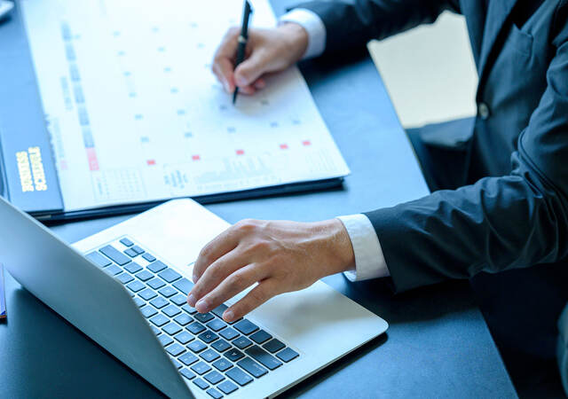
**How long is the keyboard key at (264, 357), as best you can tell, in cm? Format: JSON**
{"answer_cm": 4}

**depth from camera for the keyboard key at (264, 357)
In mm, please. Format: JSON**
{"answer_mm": 1102}

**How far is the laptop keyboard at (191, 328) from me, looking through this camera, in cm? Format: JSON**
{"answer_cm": 113}

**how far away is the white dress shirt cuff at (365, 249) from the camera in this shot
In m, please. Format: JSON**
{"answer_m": 1.22}

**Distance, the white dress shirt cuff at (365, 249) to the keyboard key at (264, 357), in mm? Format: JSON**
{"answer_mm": 195}

